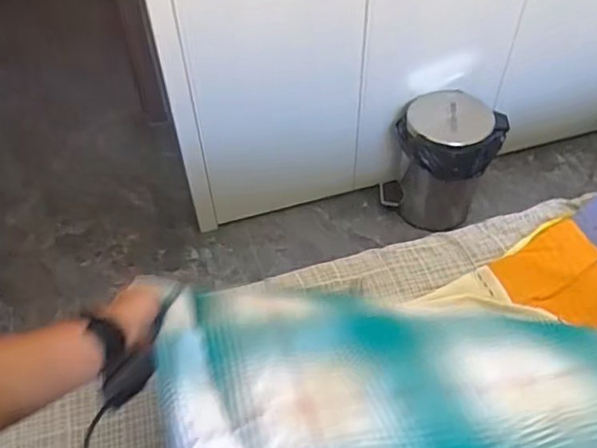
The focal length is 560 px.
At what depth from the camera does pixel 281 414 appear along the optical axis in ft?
1.30

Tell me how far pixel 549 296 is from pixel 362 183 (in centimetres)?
81.5

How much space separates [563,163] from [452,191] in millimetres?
430

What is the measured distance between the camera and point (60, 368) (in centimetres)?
49.6

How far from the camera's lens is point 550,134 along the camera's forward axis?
1.76 m

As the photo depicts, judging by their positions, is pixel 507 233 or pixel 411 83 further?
pixel 411 83

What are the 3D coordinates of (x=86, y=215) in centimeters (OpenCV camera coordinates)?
(-64.3, -2.5, 169.4)

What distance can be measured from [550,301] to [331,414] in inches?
22.55

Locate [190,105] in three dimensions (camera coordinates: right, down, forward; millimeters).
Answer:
(-286, -313, 1478)

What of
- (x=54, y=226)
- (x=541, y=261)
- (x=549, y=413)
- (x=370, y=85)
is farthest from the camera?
(x=54, y=226)

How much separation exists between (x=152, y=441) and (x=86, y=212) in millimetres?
1147

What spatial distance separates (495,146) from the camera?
1.34m

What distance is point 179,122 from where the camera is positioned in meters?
1.51

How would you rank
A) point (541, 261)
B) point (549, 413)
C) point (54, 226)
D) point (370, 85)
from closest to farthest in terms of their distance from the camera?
point (549, 413), point (541, 261), point (370, 85), point (54, 226)

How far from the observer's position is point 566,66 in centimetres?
153.8

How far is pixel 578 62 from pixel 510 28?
0.27 meters

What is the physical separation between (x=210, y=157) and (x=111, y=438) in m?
1.04

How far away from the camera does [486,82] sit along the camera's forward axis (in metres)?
1.50

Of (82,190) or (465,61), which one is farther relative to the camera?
(82,190)

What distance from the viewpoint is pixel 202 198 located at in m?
1.56

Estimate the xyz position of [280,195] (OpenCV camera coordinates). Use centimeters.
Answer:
(-5.2, -8.2, 161.8)

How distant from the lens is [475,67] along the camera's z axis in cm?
146.7

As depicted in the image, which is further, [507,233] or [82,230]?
[82,230]
